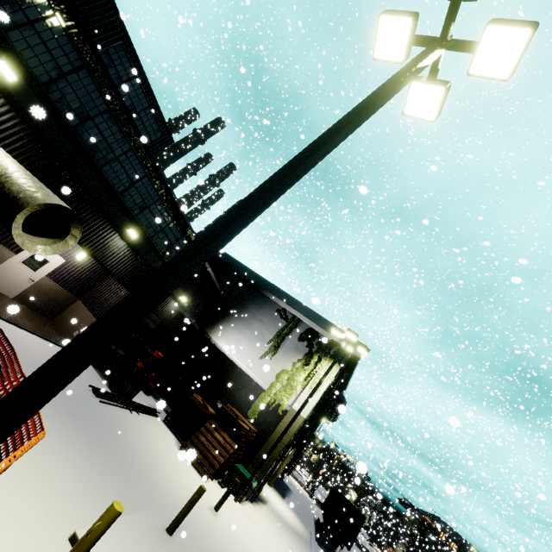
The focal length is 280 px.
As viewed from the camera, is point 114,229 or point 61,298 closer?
point 114,229

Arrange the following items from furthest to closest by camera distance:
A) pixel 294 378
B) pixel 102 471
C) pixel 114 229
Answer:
pixel 294 378, pixel 114 229, pixel 102 471

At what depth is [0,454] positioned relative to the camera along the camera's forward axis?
4277 mm

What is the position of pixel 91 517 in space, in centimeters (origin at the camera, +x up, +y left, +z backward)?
(-486, 370, -554)

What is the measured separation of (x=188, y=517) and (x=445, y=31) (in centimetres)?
1299

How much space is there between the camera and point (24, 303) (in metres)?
12.2

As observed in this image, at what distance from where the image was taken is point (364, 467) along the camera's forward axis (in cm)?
235

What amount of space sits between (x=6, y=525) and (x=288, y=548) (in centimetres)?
1371

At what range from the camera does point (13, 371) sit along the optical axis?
5293 millimetres

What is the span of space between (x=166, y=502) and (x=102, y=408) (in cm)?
409

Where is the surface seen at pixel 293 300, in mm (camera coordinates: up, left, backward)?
(-1765, -1269, -19812)

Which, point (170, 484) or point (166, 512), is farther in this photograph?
point (170, 484)

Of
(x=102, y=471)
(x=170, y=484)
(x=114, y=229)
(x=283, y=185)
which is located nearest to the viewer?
(x=283, y=185)

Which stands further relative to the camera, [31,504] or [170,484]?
[170,484]

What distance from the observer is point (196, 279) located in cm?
1730

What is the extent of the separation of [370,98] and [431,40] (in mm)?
2383

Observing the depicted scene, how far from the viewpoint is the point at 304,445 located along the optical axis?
32250 mm

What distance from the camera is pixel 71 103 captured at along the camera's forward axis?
8.68 metres

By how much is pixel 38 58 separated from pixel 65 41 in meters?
0.92

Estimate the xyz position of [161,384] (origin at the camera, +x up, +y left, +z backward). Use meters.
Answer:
(-7.43, 7.85, -18.95)

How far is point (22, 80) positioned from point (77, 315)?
9.88 meters

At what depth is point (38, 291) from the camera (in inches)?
489

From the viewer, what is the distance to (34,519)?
4551 millimetres
